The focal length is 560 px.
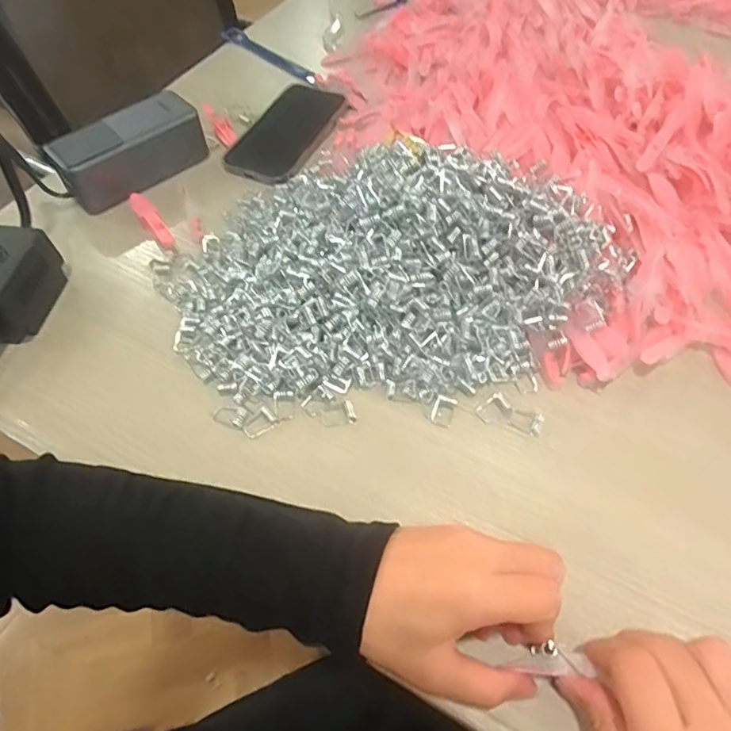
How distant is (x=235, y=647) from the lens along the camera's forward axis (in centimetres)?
94.0

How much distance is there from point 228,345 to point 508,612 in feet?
0.84

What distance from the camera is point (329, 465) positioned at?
36.4 centimetres

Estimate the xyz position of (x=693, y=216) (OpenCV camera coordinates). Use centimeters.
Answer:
(26.3, -11.9, 44.9)

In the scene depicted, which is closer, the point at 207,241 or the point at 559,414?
the point at 559,414

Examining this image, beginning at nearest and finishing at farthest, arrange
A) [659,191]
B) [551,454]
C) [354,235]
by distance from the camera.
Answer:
[551,454], [354,235], [659,191]

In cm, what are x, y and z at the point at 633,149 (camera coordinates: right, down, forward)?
(22.5, -18.1, 46.9)

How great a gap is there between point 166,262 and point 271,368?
5.97 inches

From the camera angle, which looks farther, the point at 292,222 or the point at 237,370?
the point at 292,222

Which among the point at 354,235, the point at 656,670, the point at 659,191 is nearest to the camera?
the point at 656,670

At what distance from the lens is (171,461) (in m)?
0.37

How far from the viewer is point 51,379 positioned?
40.8 cm

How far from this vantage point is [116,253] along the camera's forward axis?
1.560 feet

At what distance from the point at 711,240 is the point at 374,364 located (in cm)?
28.3

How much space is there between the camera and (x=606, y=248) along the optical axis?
0.41 m

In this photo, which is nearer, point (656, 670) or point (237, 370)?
point (656, 670)

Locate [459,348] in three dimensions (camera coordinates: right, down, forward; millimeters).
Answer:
(66, -12, 393)

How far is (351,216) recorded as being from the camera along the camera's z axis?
1.371ft

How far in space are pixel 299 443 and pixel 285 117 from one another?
0.34 metres

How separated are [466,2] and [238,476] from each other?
2.028 ft

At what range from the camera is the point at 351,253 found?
15.77 inches

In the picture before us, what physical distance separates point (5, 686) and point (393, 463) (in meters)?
0.93

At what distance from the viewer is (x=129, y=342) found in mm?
423
